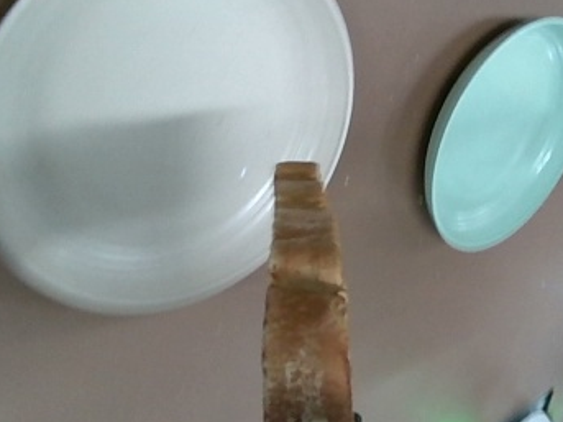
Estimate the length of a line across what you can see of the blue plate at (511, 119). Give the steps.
True span ≈ 19.7 cm
Edge pixels: (456, 246), (557, 18)
Apparent span = √((557 − 456)² + (246 − 18)²) = 249 px
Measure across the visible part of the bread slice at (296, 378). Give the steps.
True span ≈ 1.6 cm
Edge pixels: (265, 379), (348, 377)
Apparent span = √((348 − 265)² + (379 − 377)²) = 83 px
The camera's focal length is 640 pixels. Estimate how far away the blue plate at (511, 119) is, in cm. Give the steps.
Distance = focal length × true span / apparent span = 640 × 19.7 / 249 = 50.6 cm
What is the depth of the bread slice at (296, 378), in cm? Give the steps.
Distance = focal length × true span / apparent span = 640 × 1.6 / 83 = 12.3 cm
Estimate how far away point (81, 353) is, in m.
0.358
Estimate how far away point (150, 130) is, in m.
0.319
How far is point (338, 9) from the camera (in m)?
0.372
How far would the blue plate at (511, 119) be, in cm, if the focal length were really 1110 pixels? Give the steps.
Distance = focal length × true span / apparent span = 1110 × 19.7 / 249 = 87.8 cm
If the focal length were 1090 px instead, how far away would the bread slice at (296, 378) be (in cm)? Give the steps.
Distance = focal length × true span / apparent span = 1090 × 1.6 / 83 = 21.0 cm
